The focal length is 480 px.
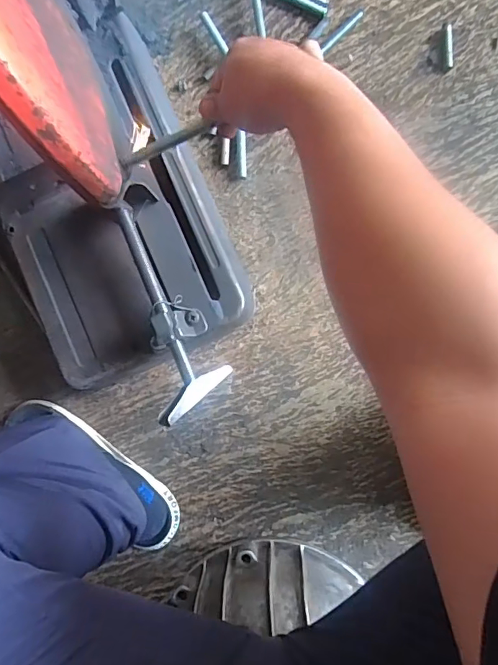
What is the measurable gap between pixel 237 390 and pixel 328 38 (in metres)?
0.481

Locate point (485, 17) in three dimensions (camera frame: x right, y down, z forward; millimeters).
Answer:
(297, -396, 603)

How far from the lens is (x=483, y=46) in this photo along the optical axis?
604 mm

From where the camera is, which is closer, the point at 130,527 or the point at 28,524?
the point at 28,524

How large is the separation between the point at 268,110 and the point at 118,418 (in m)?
0.474

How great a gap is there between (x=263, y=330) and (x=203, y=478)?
218 mm

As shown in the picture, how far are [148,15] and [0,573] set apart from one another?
27.09 inches

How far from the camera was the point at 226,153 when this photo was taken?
0.640 meters

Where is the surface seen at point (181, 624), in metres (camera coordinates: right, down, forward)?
(-0.053, 0.226, 0.371)

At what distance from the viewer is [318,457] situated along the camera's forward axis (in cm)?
63.7

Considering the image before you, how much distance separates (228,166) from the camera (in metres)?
0.646

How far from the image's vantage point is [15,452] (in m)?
0.476

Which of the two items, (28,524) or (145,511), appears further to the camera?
(145,511)

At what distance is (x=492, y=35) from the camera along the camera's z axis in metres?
0.603

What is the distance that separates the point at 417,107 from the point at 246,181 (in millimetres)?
239

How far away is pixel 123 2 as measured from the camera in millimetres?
662

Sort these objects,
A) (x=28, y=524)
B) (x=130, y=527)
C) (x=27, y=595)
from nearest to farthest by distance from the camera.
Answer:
(x=27, y=595)
(x=28, y=524)
(x=130, y=527)

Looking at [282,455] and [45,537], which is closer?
[45,537]

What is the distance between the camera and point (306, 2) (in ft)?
2.075

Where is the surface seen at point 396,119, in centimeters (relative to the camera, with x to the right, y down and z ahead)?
(19.2, -27.7, 62.3)

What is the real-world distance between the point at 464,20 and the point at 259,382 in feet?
1.735

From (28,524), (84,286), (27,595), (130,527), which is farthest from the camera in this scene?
(84,286)

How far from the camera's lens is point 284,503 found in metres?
0.641
